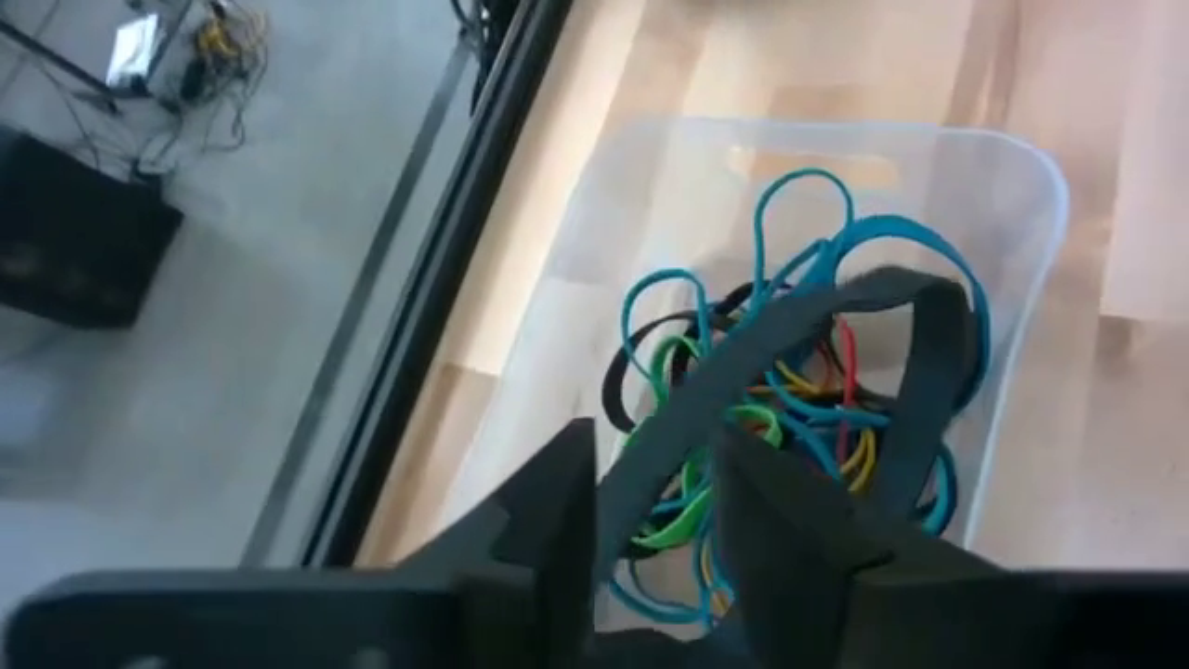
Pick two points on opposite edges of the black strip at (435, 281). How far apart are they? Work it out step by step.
Physical size ≈ 2.5 cm
Edges: (412, 273), (457, 290)
Size in the image = √((457 − 412)² + (290 − 273)²) = 48 px
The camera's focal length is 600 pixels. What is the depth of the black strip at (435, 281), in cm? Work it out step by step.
Depth = focal length × physical size / size in the image = 600 × 2.5 / 48 = 31.2 cm
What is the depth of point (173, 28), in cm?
250.7
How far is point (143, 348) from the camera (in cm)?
206.1
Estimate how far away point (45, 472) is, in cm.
206.3
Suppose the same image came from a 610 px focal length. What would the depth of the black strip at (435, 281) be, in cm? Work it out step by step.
Depth = focal length × physical size / size in the image = 610 × 2.5 / 48 = 31.8 cm
